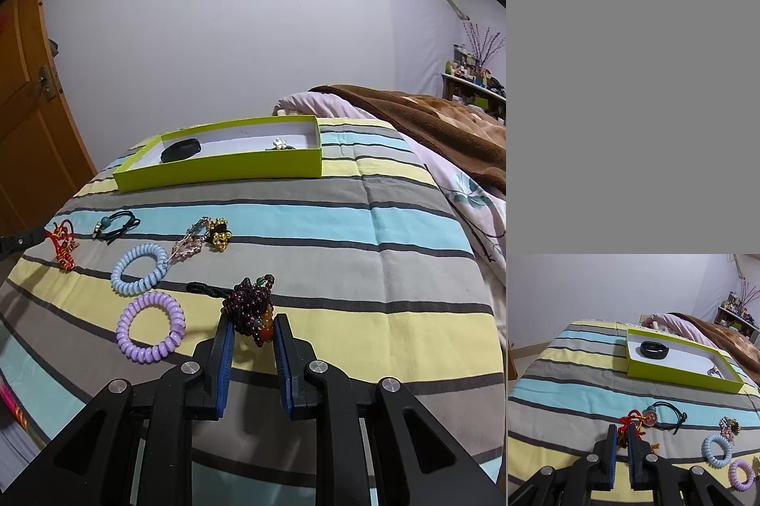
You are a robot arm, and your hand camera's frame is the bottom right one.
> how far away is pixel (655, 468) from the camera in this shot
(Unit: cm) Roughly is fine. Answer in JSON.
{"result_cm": 7}
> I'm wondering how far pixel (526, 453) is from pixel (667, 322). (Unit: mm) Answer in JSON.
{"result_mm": 764}
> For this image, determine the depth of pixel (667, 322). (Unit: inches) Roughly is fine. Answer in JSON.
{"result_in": 28}
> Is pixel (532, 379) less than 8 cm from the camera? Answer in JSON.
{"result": false}
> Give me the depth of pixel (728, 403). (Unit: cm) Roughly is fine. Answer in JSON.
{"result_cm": 27}
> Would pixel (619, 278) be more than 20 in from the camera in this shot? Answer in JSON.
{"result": true}
